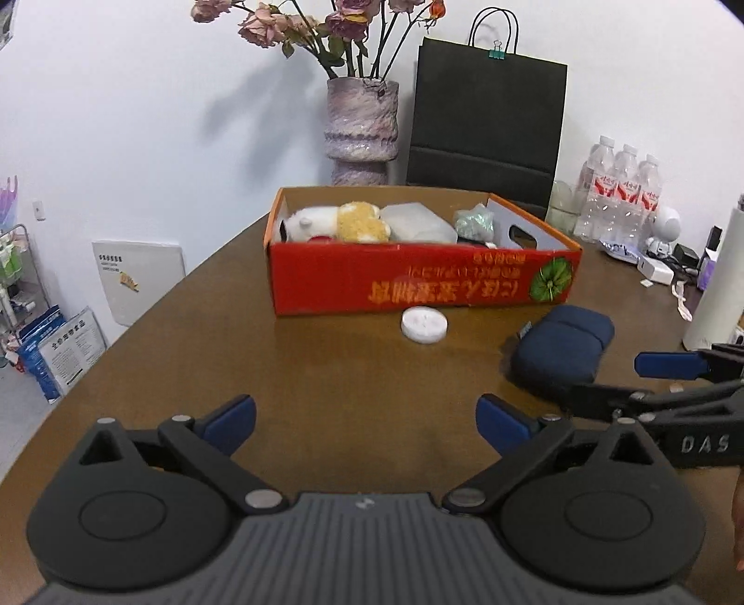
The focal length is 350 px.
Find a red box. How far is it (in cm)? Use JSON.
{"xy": [423, 283], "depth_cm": 30.0}
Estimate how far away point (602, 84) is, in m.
0.445
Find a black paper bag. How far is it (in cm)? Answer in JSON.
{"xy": [486, 126], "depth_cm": 47.2}
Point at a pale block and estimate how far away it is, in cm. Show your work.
Location: (416, 222)
Edge pixels: (384, 221), (449, 223)
Apparent span = √((449 − 384)² + (223 − 221)²) = 65 px
Physical span ≈ 7.5 cm
Distance from the camera = focal length × physical span / apparent span = 350 × 7.5 / 65 = 40.4 cm
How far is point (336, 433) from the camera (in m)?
0.201
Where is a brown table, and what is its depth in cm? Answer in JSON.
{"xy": [325, 372], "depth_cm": 24.6}
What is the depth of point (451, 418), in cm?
21.5
